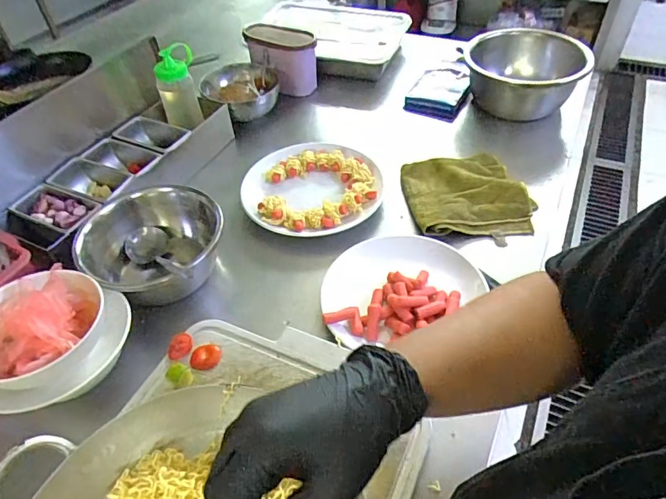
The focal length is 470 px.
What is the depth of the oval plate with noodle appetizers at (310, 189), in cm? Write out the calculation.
Opposite edges: (239, 189), (382, 189)
Real span ~ 26.6 cm
Apparent span = 382 - 239 = 143 px
Distance = focal length * real span / apparent span = 470 * 26.6 / 143 = 87.4 cm
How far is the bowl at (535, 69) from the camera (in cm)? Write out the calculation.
Opposite edges: (463, 59), (594, 59)
Real span ~ 29.1 cm
Apparent span = 594 - 463 = 131 px
Distance = focal length * real span / apparent span = 470 * 29.1 / 131 = 104.4 cm
